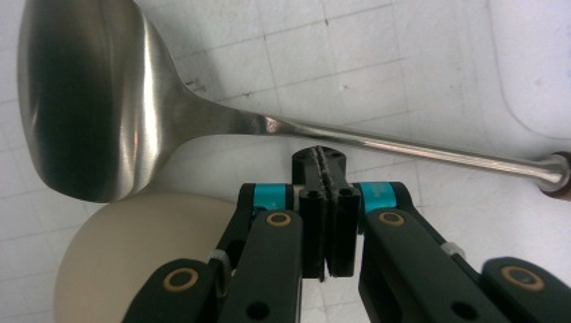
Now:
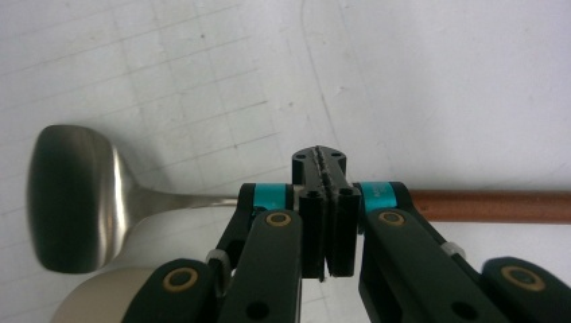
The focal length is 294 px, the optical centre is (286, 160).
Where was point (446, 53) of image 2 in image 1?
out of view
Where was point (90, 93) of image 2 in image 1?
out of view
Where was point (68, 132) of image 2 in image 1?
out of view
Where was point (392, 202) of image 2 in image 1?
on the gripper
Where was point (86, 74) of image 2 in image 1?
out of view
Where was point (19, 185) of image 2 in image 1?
[6, 66]
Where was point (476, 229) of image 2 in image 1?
out of view
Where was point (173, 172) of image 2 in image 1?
[227, 59]
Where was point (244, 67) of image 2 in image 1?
out of view
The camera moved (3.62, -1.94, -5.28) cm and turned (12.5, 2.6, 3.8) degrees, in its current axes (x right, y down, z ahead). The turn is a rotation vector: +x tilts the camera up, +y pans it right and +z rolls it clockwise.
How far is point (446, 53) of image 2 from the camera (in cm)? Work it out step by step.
In image 1: out of view, so can't triangulate
Estimated depth: about 16.7 cm
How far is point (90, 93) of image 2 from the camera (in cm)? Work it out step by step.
In image 1: out of view, so can't triangulate
Estimated depth: about 17.1 cm
